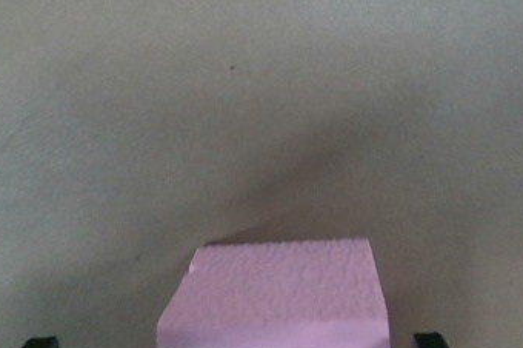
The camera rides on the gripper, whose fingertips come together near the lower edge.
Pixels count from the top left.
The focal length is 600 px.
How far above or below the gripper's pointing line is the pale pink block seen at [271, 330] in the wrist camera image?
up by 1.3 centimetres
What lateral offset separates the pale pink block seen at [271, 330] from the gripper's fingertips?
right by 0.9 centimetres
